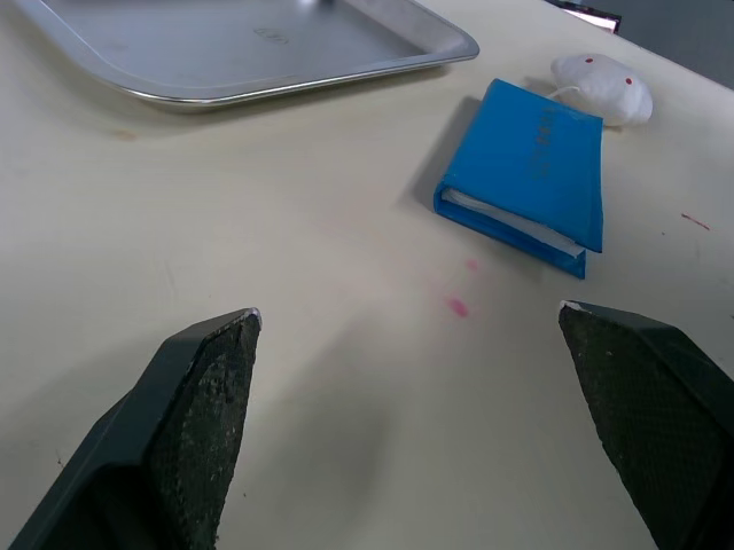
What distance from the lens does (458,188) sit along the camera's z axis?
0.220 meters

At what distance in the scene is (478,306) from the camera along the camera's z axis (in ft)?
0.635

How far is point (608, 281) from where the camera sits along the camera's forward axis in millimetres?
232

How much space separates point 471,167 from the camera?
0.770ft

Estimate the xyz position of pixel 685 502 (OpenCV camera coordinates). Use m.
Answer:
(0.046, 0.033, 0.064)

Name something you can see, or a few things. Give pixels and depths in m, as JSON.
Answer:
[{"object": "pack", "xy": [529, 172], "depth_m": 0.244}]

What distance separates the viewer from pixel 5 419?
116 mm

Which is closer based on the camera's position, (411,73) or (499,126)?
(499,126)

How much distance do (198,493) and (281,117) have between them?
222mm

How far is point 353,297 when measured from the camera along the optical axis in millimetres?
176

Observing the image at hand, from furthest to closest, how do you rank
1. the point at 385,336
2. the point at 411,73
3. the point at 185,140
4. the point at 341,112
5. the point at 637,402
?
the point at 411,73
the point at 341,112
the point at 185,140
the point at 385,336
the point at 637,402

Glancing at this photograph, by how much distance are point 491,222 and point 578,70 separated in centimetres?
22.5

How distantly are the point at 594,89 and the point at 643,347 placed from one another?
1.161 feet

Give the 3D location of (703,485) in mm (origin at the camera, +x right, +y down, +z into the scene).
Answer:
(46, 29, 61)

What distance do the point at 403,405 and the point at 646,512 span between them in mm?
84

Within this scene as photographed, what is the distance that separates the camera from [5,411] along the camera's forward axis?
0.384 ft

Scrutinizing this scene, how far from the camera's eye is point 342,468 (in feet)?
0.423

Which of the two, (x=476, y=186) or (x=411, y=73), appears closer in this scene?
(x=476, y=186)
